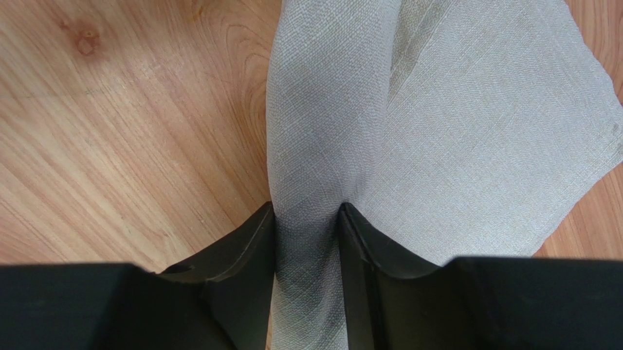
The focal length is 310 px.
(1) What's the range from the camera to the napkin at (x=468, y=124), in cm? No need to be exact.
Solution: roughly 17 centimetres
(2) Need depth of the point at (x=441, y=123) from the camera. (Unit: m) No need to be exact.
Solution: roughly 0.17 metres
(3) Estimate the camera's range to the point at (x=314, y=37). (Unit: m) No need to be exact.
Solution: roughly 0.12 metres
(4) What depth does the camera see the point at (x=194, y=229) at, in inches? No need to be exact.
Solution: roughly 6 inches
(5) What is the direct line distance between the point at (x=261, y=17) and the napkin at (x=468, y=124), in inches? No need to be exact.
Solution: roughly 5 inches
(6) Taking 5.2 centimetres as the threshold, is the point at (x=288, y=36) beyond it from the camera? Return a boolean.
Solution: true
